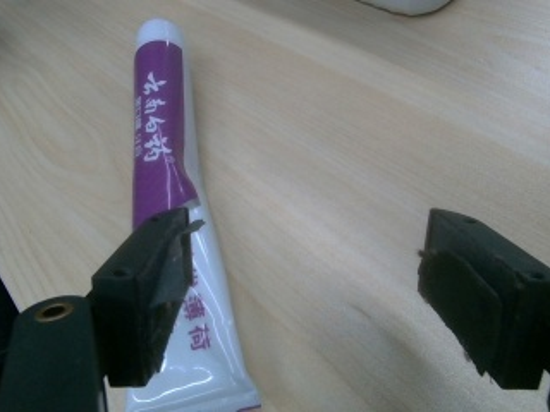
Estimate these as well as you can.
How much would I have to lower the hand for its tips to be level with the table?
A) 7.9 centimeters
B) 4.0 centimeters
B)

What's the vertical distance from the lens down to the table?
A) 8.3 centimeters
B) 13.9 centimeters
B)

